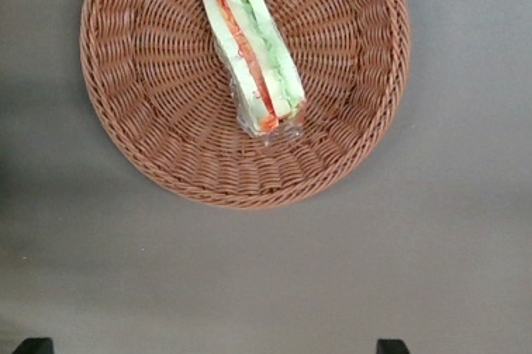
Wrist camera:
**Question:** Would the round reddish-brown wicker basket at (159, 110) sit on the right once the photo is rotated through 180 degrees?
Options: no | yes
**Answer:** yes

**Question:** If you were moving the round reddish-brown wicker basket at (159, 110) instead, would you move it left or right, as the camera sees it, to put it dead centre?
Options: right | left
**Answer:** right

